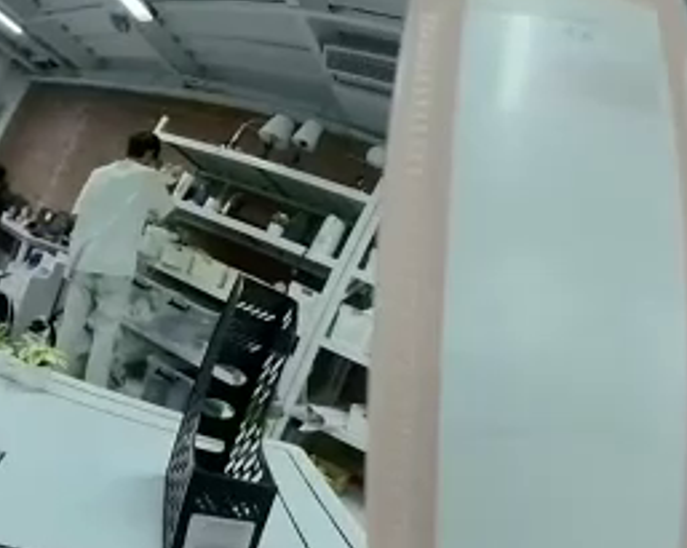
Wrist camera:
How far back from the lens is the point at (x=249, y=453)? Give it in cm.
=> 51.5 cm
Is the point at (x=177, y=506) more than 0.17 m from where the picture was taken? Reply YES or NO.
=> YES
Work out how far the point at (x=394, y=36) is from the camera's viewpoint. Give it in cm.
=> 281.1 cm
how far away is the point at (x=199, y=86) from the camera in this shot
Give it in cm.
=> 440.5 cm
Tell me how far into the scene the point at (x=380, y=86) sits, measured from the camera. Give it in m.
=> 2.844 m
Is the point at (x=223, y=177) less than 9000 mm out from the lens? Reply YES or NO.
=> YES
